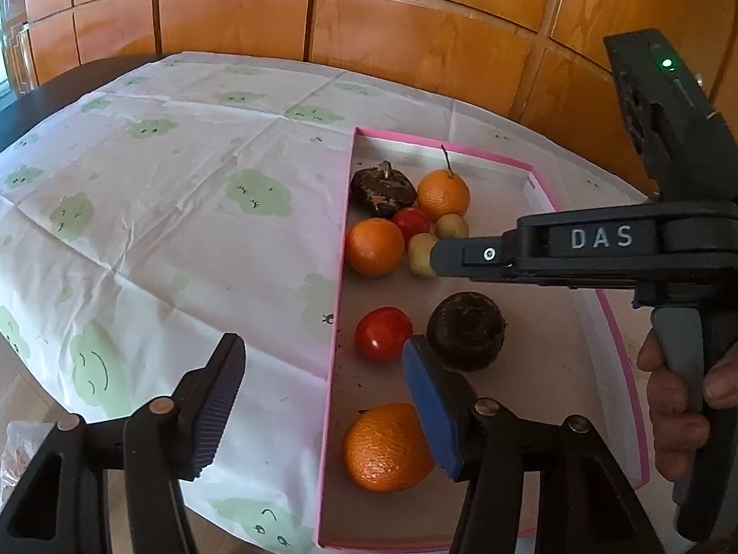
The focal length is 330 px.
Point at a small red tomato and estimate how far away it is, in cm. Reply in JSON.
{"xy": [384, 330], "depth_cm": 15.2}
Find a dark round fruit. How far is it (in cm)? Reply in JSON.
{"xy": [465, 327], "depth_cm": 15.4}
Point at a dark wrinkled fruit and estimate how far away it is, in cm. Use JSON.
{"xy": [380, 190], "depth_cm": 22.5}
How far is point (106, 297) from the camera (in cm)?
17.2
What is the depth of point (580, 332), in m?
0.181
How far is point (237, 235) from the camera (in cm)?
21.8
